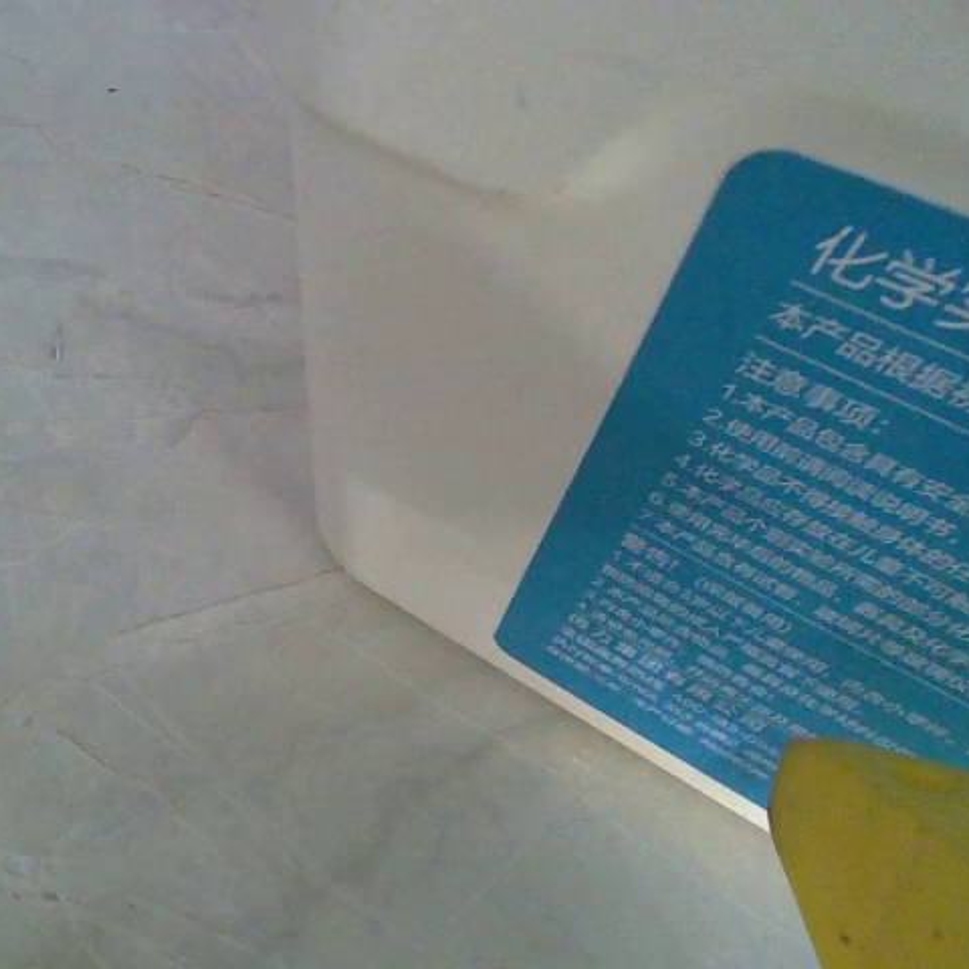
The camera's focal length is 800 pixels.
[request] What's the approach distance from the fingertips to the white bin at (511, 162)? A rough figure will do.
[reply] 10 millimeters.
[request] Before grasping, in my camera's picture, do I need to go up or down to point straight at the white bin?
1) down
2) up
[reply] 2)
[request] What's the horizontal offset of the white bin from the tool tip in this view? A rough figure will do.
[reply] Right 12 millimeters.
